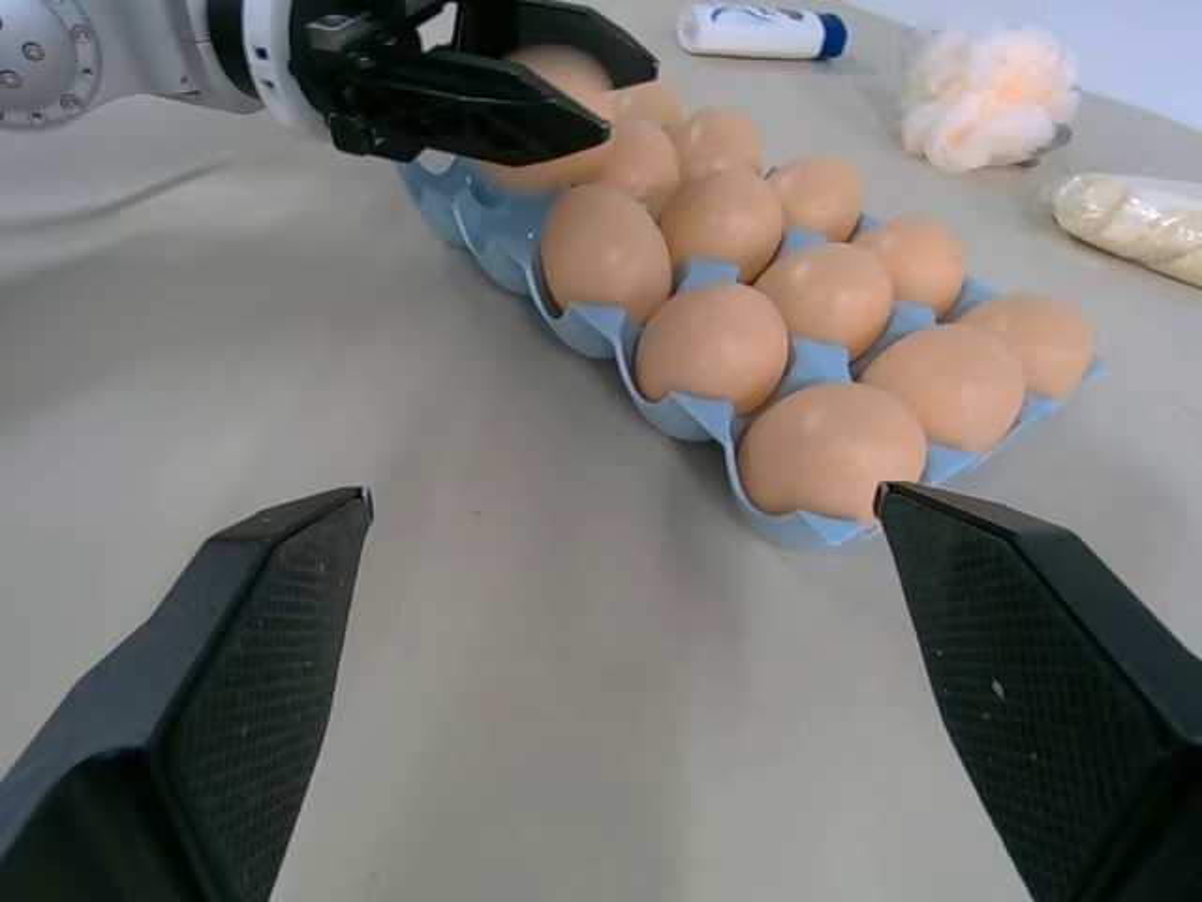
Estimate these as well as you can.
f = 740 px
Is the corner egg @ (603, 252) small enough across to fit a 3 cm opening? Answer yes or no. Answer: No
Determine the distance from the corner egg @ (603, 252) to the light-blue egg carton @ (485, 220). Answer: 5.9 cm
